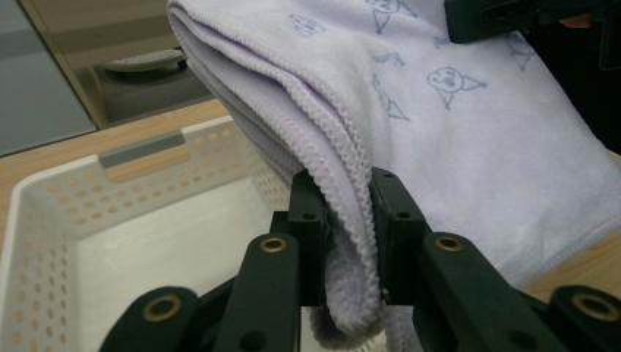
From where this photo was taken, how far away is the wooden table at (72, 150)? (Use "not visible" if it's out of view.)
=> 17 inches.
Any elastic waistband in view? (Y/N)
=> N.
how far away is point (27, 21) from point (522, 135)
=> 56 inches.
Give the pixel coordinates of the folded pale lilac towel. (Use "not visible" if it's out of view.)
=> (453, 125)
